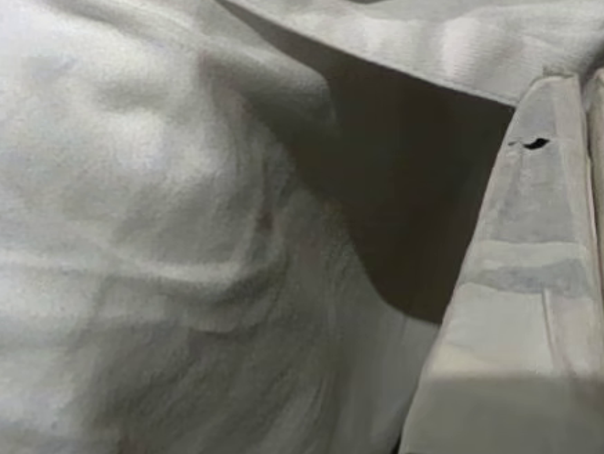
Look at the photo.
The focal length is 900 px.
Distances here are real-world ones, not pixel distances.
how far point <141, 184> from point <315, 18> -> 1.8 inches.
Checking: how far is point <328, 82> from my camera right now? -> 7.3 inches.
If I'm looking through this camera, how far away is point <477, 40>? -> 7.2 inches.
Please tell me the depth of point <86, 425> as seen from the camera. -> 6.3 inches.
